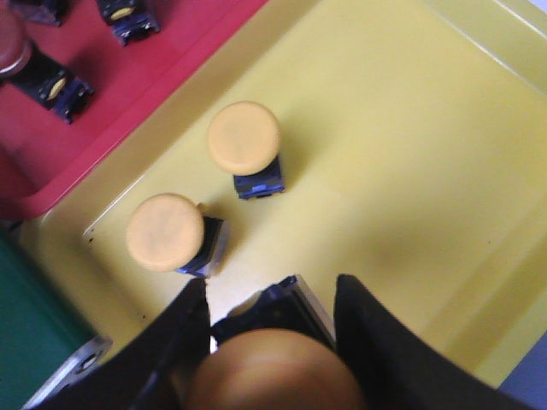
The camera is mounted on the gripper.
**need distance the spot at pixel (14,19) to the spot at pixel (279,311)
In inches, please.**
9.3 inches or so.

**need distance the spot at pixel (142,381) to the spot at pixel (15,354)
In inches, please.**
7.1 inches or so.

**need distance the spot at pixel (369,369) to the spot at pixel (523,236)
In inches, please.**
8.6 inches or so.

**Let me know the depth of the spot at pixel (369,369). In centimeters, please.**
Close to 8.2 centimeters.

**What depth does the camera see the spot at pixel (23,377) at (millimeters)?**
I'd say 204 millimeters.

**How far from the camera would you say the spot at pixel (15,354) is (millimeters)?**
I'd estimate 206 millimeters.

